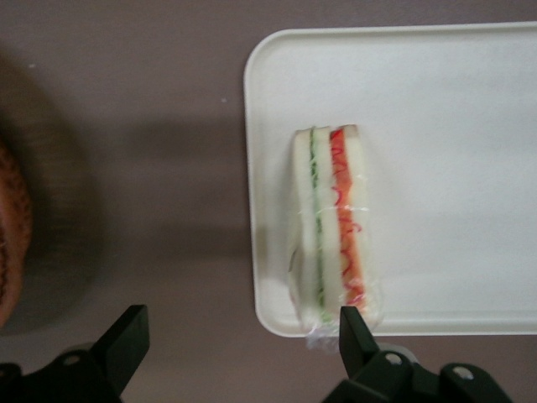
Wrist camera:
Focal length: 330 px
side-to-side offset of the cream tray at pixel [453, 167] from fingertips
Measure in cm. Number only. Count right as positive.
16.5
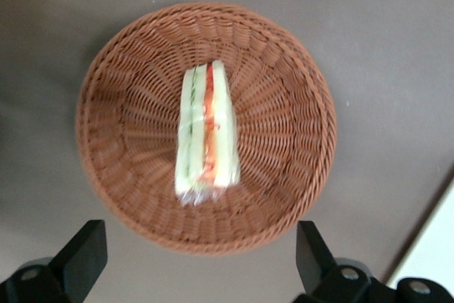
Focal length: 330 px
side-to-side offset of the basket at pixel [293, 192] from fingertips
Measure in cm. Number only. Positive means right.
9.1
